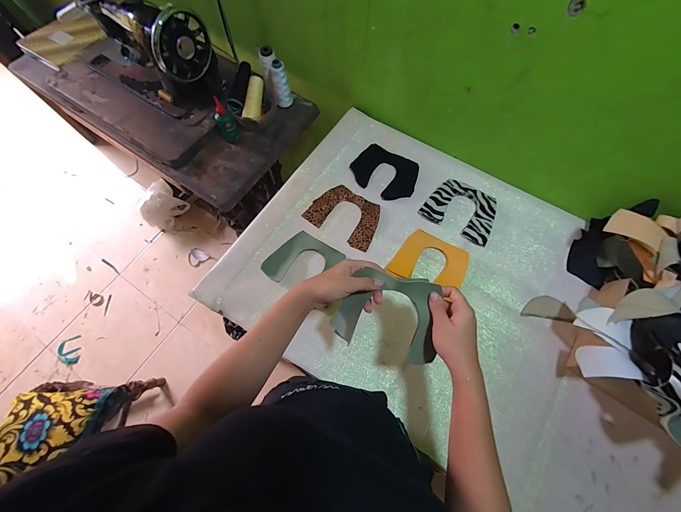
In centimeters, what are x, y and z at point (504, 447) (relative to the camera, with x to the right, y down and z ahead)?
(28.3, 32.9, 50.6)

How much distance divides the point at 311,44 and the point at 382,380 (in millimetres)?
780

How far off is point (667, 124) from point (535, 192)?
0.227 meters

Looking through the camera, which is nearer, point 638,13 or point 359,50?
point 638,13

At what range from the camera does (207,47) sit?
2.282 ft

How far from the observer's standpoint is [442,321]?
383 millimetres

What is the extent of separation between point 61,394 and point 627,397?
56.84 inches

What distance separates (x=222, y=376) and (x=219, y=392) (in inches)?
0.67

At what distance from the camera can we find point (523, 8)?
0.442 meters

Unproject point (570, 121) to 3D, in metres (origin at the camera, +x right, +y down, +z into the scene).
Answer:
(0.416, -0.243, 0.532)

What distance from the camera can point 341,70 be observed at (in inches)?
28.82

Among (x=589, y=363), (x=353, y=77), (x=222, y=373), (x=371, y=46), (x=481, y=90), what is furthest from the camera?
(x=353, y=77)

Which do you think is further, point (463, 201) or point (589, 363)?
point (463, 201)

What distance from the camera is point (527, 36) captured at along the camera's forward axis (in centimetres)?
46.5

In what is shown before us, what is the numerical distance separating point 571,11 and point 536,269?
43.7cm

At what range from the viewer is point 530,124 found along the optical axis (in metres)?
0.568

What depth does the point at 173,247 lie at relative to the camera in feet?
4.930

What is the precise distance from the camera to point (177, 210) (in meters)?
1.479

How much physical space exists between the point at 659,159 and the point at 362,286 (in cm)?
57.2

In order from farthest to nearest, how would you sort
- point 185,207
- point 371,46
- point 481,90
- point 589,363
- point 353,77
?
point 185,207 > point 353,77 > point 371,46 > point 481,90 > point 589,363

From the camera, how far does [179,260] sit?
1.462m

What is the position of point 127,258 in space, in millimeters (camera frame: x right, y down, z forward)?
(-1076, 13, 1483)

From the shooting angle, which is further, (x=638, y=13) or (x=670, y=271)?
(x=670, y=271)
